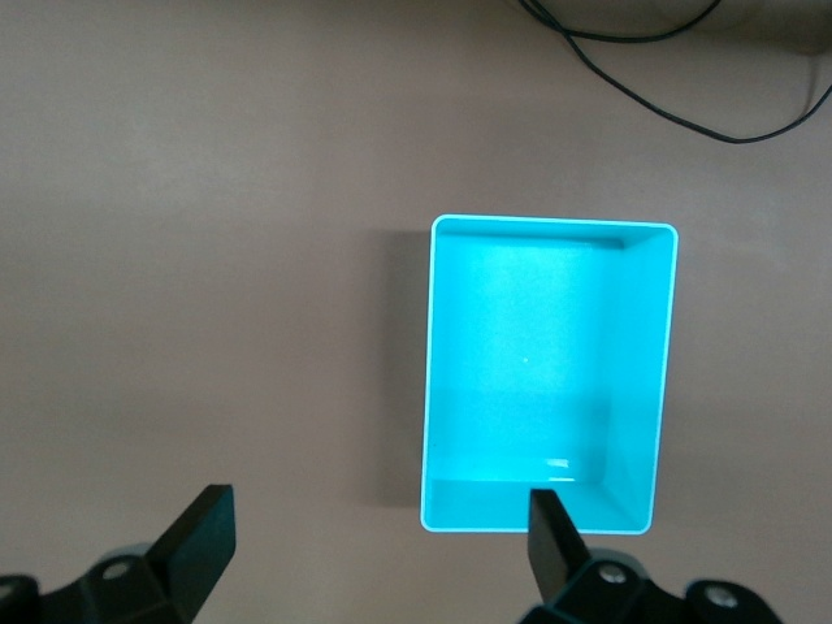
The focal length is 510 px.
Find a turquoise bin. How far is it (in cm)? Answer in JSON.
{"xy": [550, 308], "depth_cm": 59.3}
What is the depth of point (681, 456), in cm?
62.1
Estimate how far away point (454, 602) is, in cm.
63.4
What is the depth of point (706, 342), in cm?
60.6
